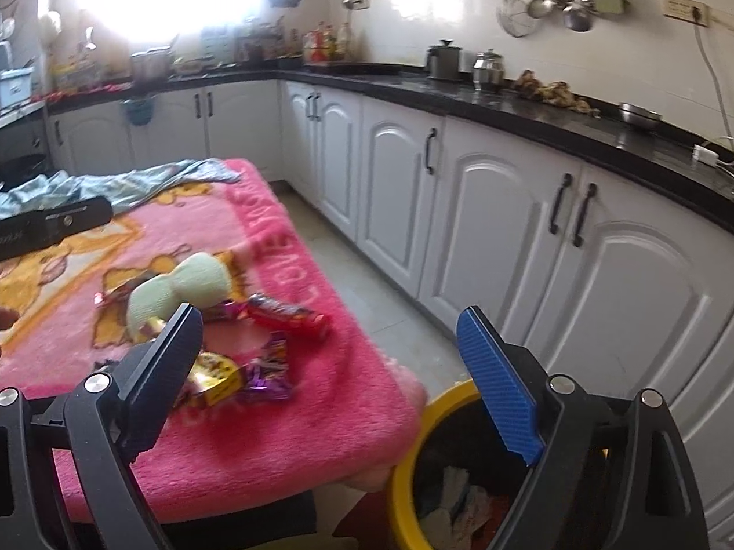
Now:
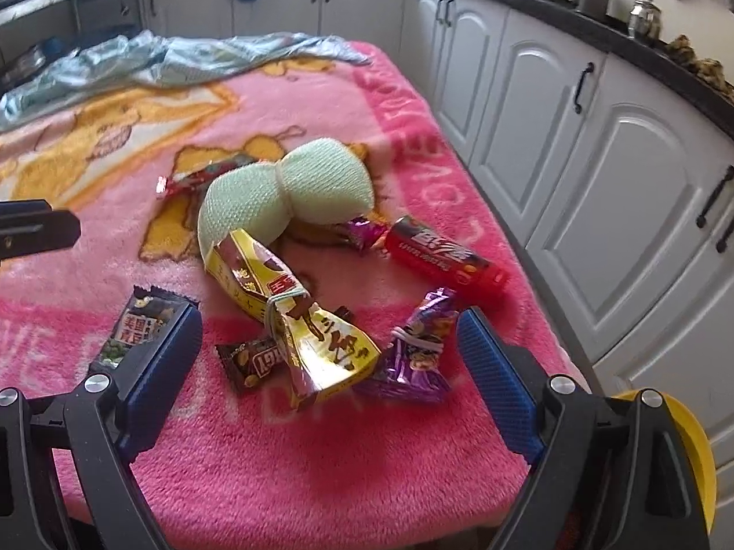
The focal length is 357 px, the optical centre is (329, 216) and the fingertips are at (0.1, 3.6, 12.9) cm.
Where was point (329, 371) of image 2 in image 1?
[209, 381]
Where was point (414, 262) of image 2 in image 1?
[265, 321]
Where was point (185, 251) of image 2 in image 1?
[122, 339]
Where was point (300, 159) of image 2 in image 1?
[183, 269]
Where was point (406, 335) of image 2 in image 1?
[261, 362]
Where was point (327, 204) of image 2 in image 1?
[202, 295]
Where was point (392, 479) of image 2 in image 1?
[265, 444]
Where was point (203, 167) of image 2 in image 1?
[124, 282]
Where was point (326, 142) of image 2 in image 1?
[199, 255]
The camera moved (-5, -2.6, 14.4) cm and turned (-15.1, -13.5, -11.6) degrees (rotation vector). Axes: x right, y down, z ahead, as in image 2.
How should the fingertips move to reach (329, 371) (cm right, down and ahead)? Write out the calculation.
Same point in image 1: (209, 381)
Lens distortion: too large to triangulate
Depth by eye ≈ 15.5 cm
Right of the camera ≈ 0.0 cm
Down from the camera ≈ 7.3 cm
Offset = (right, down, depth) − fingertips = (0.0, 7.3, 15.5) − (0.1, 3.6, 12.9) = (-0.1, 3.7, 2.6) cm
Between the fingers? no
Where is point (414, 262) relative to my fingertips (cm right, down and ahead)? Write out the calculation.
Same point in image 1: (265, 321)
Lens distortion: too large to triangulate
Depth by eye ≈ 24.1 cm
Right of the camera ≈ 5.9 cm
Down from the camera ≈ 3.2 cm
Offset = (right, down, depth) − fingertips = (5.9, 3.2, 24.1) − (0.1, 3.6, 12.9) = (5.8, -0.4, 11.2) cm
Between the fingers? no
